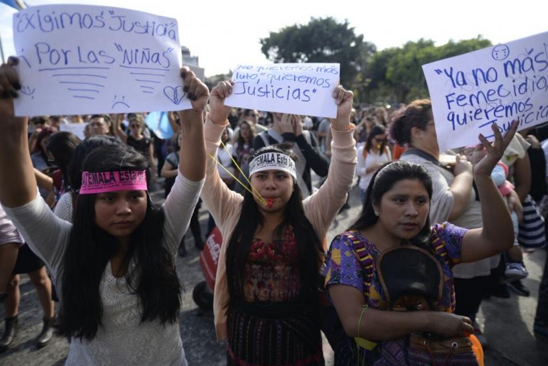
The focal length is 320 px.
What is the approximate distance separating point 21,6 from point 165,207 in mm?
5024

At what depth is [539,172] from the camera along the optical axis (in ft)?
12.1

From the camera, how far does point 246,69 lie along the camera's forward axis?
1915 millimetres

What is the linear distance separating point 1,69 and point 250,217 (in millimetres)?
1237

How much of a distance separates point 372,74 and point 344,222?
51396 millimetres

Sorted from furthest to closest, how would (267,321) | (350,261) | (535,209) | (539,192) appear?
(539,192), (535,209), (267,321), (350,261)

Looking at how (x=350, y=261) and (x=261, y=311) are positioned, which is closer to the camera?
(x=350, y=261)

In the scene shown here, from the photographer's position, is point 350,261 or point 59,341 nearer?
point 350,261

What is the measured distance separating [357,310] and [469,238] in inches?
26.4

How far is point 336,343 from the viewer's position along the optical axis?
1.58 metres

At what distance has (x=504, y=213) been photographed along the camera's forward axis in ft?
4.88

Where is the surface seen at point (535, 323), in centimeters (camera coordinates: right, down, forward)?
(256, 137, 311)

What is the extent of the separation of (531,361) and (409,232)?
247 cm

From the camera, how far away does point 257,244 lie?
5.67ft

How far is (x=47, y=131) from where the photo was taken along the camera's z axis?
14.0 ft

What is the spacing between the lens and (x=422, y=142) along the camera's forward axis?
7.32 ft

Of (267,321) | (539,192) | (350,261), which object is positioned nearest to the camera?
(350,261)

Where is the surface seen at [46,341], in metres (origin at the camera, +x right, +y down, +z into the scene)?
(-2.15, 1.50, 3.01)

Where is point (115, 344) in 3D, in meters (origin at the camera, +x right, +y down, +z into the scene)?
(-0.72, 0.73, 1.44)

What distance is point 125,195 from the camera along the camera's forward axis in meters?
1.44

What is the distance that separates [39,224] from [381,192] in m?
1.49

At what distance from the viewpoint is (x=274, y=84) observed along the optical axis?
183 centimetres

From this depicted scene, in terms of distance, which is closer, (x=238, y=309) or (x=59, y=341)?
(x=238, y=309)
